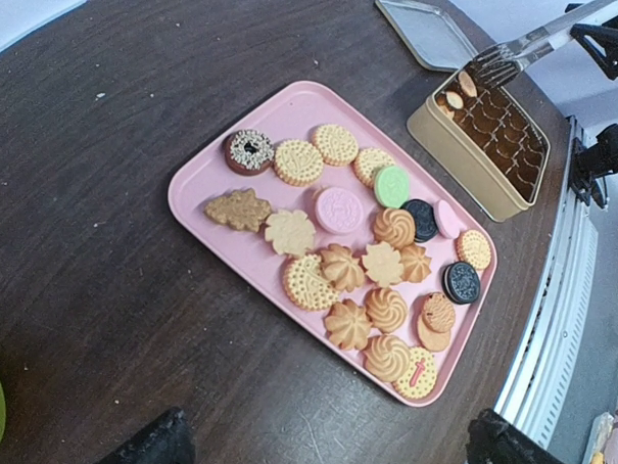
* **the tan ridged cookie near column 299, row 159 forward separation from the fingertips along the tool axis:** 25.6 centimeters
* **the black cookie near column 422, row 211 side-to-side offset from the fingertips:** 9.4 centimeters to the right
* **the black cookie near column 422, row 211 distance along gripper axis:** 27.2 centimeters
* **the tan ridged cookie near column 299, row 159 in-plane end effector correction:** 3.0 centimeters to the left, then 3.9 centimeters up
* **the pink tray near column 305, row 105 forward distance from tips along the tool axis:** 31.9 centimeters
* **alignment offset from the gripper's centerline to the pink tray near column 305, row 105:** 2.8 centimeters to the left, then 9.0 centimeters up
